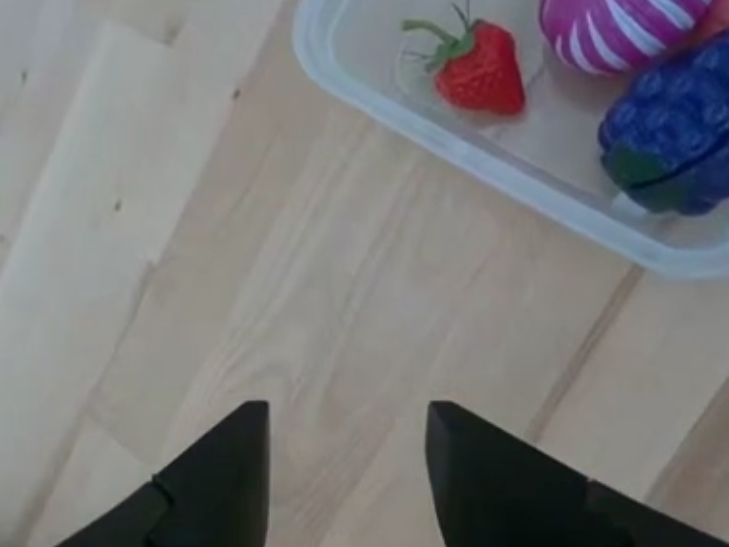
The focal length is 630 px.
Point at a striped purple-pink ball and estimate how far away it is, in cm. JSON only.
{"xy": [618, 18], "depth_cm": 19.5}
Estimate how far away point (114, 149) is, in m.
0.32
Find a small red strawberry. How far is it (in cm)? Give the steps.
Pixel: (472, 62)
Edges: (435, 82), (513, 38)
Apparent size = sqrt((513 - 435)^2 + (82 - 38)^2) = 90 px
Real size: about 3.1 cm
Distance = focal length * real size / apparent size = 630 * 3.1 / 90 = 21.7 cm
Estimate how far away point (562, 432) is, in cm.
24.2
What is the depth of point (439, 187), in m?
0.26
